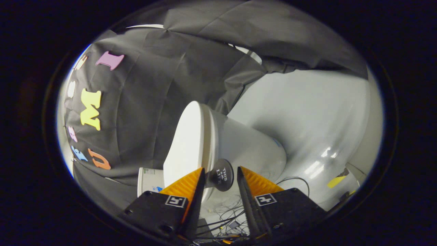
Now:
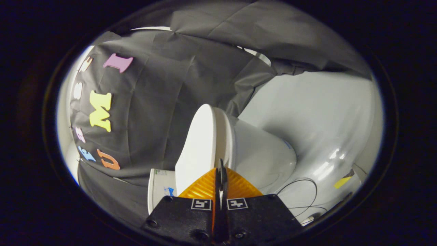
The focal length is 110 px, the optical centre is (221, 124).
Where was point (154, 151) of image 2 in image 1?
[143, 150]
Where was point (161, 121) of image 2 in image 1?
[149, 119]
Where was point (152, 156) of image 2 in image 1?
[141, 155]
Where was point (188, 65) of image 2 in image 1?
[178, 63]
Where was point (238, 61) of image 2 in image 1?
[228, 59]
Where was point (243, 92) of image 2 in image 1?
[233, 89]
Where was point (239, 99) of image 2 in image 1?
[229, 97]
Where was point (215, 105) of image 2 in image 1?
[204, 102]
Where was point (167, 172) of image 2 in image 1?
[155, 171]
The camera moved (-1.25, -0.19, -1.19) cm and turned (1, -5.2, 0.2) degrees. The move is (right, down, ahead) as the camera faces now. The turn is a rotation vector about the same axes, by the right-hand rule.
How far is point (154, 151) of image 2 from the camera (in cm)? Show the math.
Match in image 1: (143, 150)
Lens distortion: too large to triangulate
Depth by eye ≈ 94.8 cm
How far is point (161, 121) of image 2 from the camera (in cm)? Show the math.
Match in image 1: (149, 119)
Lens distortion: too large to triangulate
Depth by eye ≈ 86.3 cm
